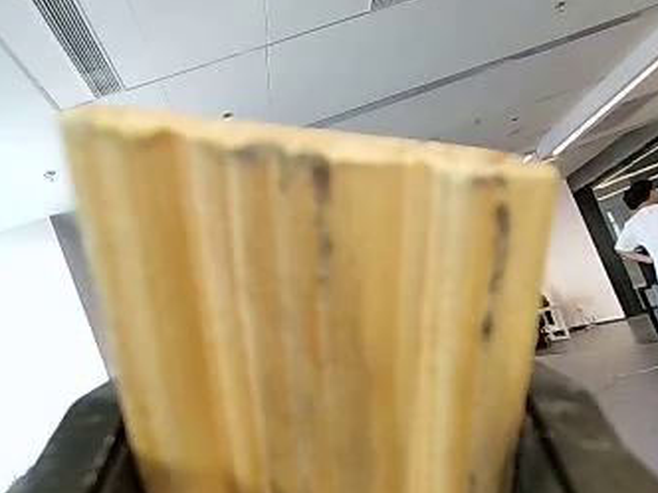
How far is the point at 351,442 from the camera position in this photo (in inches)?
2.47

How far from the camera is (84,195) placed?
63 millimetres

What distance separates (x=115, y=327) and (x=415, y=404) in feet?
0.108

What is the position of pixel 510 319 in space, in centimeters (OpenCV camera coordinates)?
(1.9, 0.8, 6.1)

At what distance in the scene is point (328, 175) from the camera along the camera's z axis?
0.193 feet

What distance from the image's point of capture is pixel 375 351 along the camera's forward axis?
0.061 metres

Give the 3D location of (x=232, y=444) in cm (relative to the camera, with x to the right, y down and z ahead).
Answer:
(-1.0, 2.2, 6.4)

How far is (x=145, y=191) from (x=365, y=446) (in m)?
0.035

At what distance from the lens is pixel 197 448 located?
0.065 meters

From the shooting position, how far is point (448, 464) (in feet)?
0.208

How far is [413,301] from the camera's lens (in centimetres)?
6.0

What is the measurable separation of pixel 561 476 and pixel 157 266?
1.84 inches

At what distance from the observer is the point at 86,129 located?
0.202 ft

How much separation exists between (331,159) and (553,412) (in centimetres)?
3.9

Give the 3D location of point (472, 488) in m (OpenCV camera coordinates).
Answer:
(0.016, 0.027, 0.065)

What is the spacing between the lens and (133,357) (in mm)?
64

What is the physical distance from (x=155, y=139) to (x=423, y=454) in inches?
1.68

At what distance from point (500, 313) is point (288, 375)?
23 millimetres
